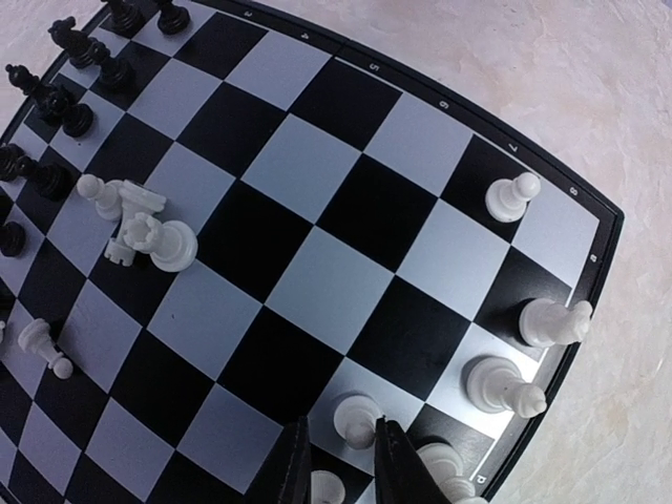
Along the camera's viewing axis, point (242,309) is 120 millimeters out.
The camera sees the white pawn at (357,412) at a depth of 112 millimeters.
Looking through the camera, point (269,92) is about 133 millimeters away.
